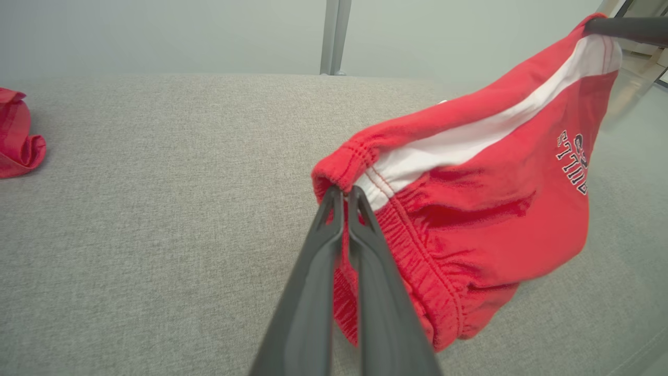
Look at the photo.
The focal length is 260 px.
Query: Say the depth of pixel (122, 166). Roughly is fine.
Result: 20cm
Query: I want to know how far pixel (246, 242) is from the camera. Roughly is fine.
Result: 18cm
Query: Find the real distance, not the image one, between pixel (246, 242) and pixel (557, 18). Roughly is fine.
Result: 116cm
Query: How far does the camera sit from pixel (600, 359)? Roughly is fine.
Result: 18cm
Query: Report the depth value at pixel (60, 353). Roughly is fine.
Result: 12cm
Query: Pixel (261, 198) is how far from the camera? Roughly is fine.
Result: 20cm
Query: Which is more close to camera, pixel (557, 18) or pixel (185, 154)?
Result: pixel (185, 154)
